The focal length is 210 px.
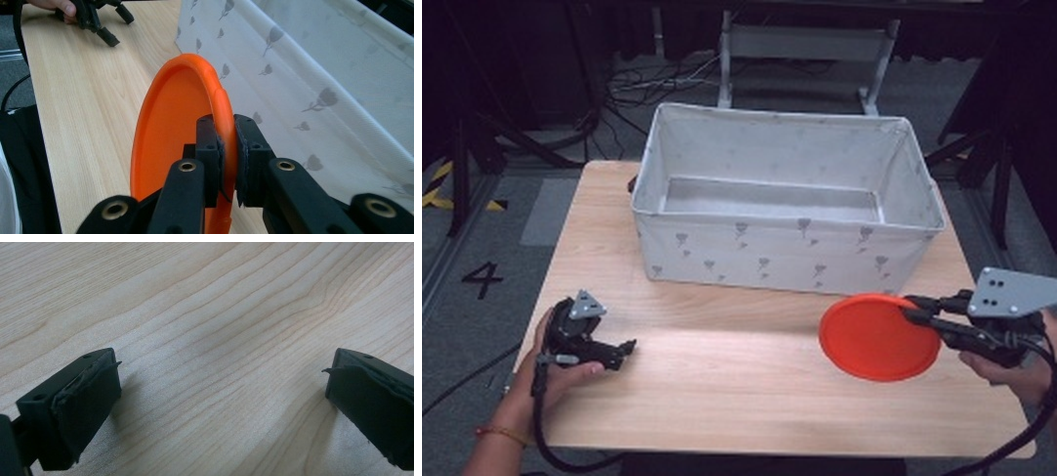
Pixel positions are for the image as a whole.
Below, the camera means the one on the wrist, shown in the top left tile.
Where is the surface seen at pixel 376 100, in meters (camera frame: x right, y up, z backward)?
(0.332, 0.031, -0.411)

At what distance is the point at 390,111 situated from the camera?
39.6 centimetres

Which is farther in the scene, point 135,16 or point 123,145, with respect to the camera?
point 135,16

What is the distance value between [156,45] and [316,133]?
15.25 inches

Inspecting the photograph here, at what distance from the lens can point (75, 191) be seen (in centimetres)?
27.2

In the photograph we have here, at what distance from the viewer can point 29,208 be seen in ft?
0.92

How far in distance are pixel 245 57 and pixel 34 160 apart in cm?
35.5

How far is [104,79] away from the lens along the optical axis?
38.7 centimetres

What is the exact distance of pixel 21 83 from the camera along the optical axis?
3.481 ft

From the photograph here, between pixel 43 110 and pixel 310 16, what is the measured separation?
0.55 metres

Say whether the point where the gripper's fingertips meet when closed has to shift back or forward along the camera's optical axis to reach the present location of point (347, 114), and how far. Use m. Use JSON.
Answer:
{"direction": "forward", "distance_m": 0.083}

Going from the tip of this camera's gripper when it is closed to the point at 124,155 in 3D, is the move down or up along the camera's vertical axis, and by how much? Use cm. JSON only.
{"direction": "down", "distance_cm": 5.1}

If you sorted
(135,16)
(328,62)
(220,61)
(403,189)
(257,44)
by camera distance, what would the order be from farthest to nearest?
1. (135,16)
2. (328,62)
3. (220,61)
4. (257,44)
5. (403,189)

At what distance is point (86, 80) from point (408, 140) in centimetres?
58.9

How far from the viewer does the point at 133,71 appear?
416 millimetres

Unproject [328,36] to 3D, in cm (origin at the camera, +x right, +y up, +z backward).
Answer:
(26.4, 17.4, -45.6)

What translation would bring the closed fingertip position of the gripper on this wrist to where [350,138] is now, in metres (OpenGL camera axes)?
(0.126, -0.014, -0.084)

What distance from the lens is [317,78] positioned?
8.36 inches

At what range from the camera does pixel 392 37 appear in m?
0.36

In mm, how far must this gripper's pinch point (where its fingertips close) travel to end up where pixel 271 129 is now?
190

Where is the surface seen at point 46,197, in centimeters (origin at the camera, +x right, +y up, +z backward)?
(-22.5, -11.4, -29.6)

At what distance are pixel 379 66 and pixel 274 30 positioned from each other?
0.943 feet

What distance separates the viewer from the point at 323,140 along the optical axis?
0.22m

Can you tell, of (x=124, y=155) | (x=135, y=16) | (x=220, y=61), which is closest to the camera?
(x=124, y=155)

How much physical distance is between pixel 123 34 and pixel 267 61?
0.36 m

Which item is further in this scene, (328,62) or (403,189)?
(328,62)
